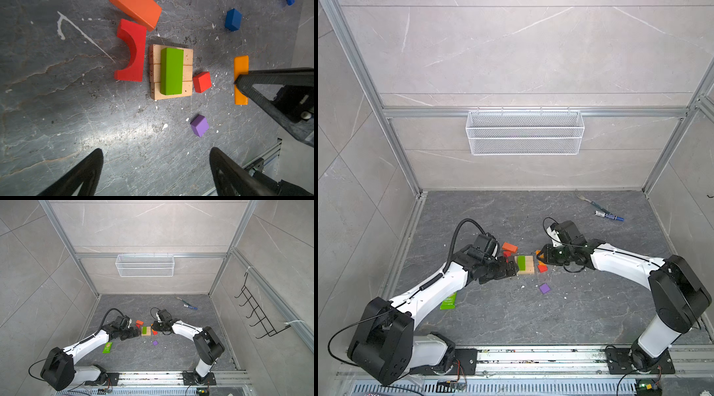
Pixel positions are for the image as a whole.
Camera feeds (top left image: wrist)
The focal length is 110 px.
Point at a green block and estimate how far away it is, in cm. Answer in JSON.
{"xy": [171, 71], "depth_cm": 15.2}
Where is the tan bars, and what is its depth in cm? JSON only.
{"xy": [187, 55], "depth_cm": 18.0}
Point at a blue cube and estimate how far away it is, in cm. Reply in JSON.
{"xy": [233, 20], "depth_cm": 22.2}
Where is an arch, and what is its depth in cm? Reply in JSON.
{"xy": [134, 50], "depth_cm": 13.2}
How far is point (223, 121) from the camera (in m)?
0.28
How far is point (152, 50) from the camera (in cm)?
15.4
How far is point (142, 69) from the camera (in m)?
0.13
